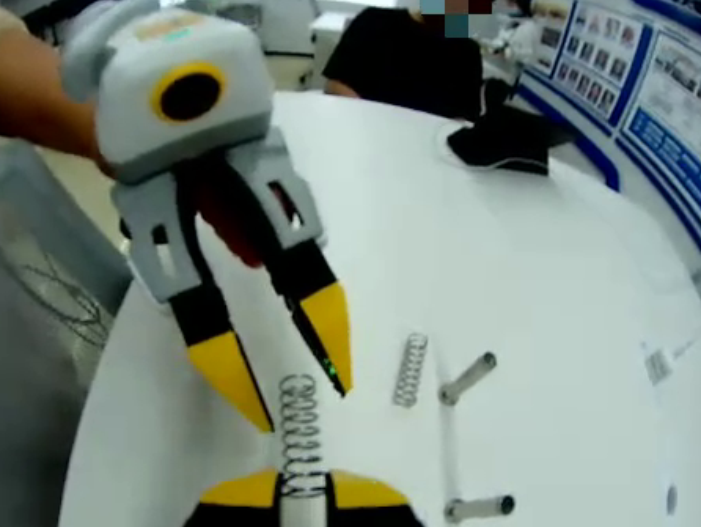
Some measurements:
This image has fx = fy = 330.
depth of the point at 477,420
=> 20.7 centimeters
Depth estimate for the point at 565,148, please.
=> 257.9 centimeters
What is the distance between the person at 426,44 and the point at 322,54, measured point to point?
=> 164.6 centimeters
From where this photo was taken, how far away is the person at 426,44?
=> 82.5 centimeters
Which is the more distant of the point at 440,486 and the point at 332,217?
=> the point at 332,217
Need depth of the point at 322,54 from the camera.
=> 213.1 centimeters
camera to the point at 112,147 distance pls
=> 8.7 centimeters
